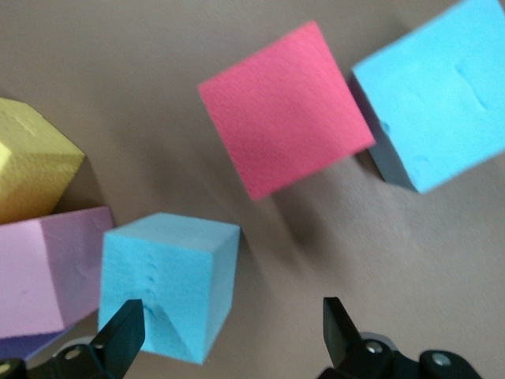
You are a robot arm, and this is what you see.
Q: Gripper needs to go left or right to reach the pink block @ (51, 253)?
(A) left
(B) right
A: (A) left
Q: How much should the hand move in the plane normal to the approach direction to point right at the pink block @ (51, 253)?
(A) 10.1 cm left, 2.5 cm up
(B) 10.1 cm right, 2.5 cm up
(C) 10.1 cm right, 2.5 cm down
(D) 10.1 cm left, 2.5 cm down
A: (A) 10.1 cm left, 2.5 cm up
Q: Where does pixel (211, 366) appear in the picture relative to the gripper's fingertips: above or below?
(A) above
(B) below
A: (B) below
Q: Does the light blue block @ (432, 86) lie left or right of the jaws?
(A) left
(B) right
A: (B) right
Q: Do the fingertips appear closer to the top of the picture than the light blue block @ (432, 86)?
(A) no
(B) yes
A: (A) no
